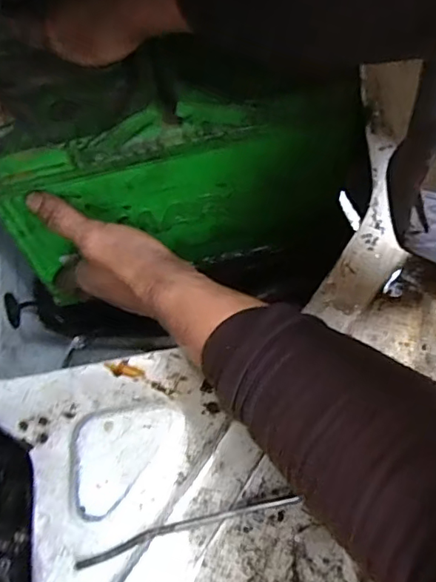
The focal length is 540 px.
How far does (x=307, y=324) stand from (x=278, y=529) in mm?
139

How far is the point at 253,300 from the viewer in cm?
37.6

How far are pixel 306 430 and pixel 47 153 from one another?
27.0cm

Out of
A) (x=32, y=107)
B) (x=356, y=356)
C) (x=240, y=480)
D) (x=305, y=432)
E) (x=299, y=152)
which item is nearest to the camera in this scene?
(x=305, y=432)

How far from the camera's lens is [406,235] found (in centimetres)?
36.1

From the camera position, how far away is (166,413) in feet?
1.288

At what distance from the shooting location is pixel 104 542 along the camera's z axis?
343 millimetres

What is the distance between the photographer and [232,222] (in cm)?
51.9

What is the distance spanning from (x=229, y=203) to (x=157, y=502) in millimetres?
264

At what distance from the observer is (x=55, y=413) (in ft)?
1.317

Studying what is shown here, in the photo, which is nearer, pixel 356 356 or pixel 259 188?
pixel 356 356

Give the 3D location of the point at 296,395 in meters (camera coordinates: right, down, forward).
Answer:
(0.043, 0.058, 0.293)

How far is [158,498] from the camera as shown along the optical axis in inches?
14.32

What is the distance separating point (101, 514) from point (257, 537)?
0.105 m

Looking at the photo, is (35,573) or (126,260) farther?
(126,260)

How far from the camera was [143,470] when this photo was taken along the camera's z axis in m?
0.370

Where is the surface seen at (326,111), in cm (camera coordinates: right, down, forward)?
(8.3, -13.7, 42.7)

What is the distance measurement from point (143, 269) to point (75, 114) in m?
0.125

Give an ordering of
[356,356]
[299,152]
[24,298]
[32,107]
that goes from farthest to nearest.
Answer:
[24,298] > [299,152] > [32,107] > [356,356]

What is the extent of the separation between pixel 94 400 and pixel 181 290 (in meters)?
0.109

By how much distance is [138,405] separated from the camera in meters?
0.399

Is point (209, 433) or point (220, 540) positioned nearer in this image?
point (220, 540)

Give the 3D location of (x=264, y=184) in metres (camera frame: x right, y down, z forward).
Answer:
(0.041, -0.092, 0.481)
